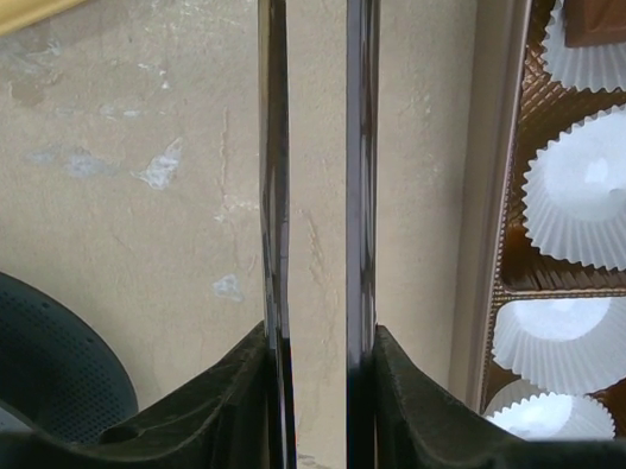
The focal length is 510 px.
To line up the gripper with the chocolate at <623, 7>, which way, right or left, should the gripper be moved in the camera's view? Answer: right
Which thirds line could the chocolate at <623, 7> reach without crossing the centre of the frame: left or right? Answer: right
